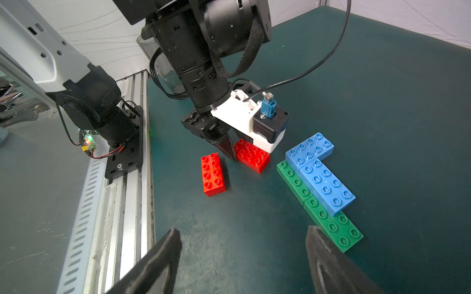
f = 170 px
Query: Which way should I jog the tool to line it up with the blue brick located at column 331, row 192, left or right?
Result: right
Query: How far must I push the gripper forward so the fingertips line up with the blue brick located at column 331, row 192 in mm?
Result: about 104 mm
Query: how much left or right till im lined up with the green building block located at column 342, row 232
Report lengths in mm.
Result: 130 mm right
Query: If the end effector travels 40 mm straight along where it's pointed, does it stop short of the green building block located at column 342, row 232?
Result: yes
